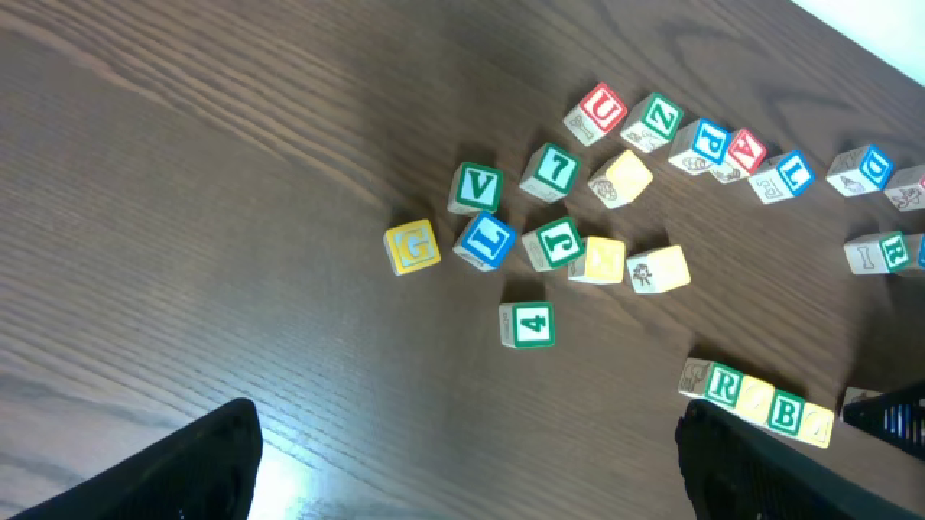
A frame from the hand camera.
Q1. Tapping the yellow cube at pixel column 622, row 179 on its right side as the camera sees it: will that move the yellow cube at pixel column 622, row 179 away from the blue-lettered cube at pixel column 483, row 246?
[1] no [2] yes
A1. [1]

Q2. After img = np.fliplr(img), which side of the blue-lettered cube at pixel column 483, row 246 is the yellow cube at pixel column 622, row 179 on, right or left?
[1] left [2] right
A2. [1]

